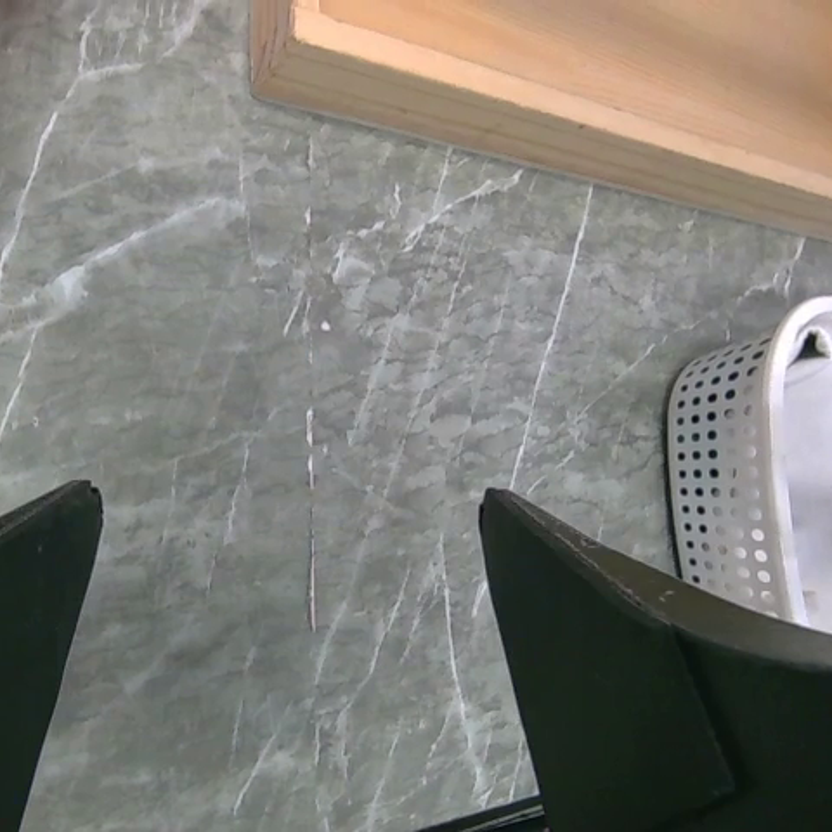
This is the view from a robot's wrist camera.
The distance from the fingertips to the white basket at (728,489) is 34.0 centimeters.
